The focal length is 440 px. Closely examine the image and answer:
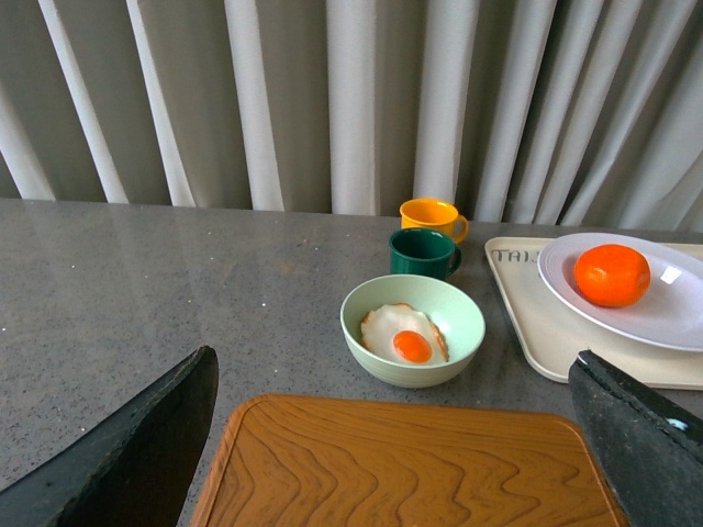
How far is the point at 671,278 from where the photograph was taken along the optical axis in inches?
20.62

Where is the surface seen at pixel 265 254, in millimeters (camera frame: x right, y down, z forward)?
(-116, -21, 596)

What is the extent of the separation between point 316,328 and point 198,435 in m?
0.373

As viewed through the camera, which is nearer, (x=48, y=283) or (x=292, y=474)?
(x=292, y=474)

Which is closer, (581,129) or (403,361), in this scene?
(403,361)

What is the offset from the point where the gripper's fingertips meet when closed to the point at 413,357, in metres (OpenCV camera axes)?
(0.048, 0.058, 0.292)

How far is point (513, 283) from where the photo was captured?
1.779 ft

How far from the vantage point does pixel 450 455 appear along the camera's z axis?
1.068 feet

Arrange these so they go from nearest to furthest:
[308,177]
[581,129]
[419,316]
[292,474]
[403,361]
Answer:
[292,474] → [403,361] → [419,316] → [581,129] → [308,177]

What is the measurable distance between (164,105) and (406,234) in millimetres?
375

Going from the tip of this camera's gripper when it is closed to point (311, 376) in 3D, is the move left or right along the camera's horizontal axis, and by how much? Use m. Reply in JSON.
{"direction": "left", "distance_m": 0.045}

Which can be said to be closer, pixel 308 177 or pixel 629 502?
pixel 629 502

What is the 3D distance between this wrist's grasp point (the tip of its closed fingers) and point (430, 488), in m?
0.245

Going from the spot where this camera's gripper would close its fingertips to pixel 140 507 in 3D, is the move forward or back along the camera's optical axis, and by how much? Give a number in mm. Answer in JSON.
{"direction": "back", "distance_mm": 31}

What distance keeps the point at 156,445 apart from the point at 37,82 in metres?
0.780

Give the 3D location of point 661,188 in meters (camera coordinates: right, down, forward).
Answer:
(0.448, -0.117, 0.625)

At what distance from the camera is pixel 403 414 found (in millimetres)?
358

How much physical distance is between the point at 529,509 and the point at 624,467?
0.253 m

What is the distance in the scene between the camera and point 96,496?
0.060 m

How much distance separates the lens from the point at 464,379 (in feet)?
1.326

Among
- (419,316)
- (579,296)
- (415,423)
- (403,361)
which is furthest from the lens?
(579,296)

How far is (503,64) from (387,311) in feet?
1.214

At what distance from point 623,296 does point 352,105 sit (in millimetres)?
405

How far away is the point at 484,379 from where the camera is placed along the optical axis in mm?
405

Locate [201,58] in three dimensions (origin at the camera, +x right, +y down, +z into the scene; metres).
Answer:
(-0.206, -0.291, 0.601)

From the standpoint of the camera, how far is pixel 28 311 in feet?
1.591

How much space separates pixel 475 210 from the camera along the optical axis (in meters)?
0.698
